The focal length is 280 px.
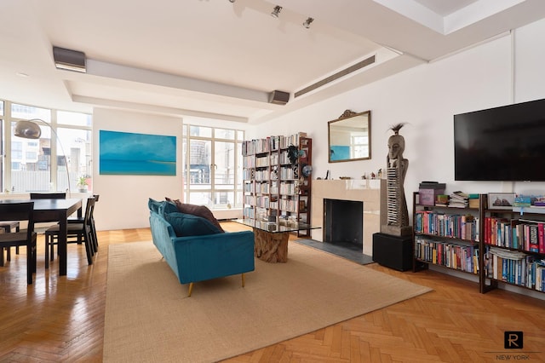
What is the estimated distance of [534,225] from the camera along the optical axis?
2670mm

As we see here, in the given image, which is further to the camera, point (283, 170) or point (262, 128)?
point (262, 128)

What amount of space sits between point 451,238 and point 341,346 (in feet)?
7.33

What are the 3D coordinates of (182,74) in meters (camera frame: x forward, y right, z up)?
(4.98, -1.60, 1.90)

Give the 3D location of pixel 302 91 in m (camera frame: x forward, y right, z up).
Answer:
(5.55, 0.60, 1.78)

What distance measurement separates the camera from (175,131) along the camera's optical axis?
298 inches

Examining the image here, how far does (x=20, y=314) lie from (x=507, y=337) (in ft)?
13.3

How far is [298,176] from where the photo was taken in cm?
599

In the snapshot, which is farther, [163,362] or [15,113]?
[15,113]

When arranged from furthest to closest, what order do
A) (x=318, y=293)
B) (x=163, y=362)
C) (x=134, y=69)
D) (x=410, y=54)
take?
(x=134, y=69)
(x=410, y=54)
(x=318, y=293)
(x=163, y=362)

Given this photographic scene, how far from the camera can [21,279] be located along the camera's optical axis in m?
3.31

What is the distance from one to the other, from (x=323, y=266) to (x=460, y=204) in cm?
188

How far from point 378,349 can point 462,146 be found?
2.66 m

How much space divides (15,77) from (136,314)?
459 cm

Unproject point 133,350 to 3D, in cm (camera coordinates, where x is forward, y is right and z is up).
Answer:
(195, -97, -118)

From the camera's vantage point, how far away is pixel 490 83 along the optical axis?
324 centimetres

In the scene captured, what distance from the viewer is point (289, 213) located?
6.40 meters

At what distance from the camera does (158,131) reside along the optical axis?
24.1ft

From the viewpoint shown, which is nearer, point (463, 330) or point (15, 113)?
point (463, 330)

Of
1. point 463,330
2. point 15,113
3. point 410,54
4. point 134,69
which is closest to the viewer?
point 463,330

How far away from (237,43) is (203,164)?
16.9 ft

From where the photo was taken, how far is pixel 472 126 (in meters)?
3.33

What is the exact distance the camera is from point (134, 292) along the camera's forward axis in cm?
298
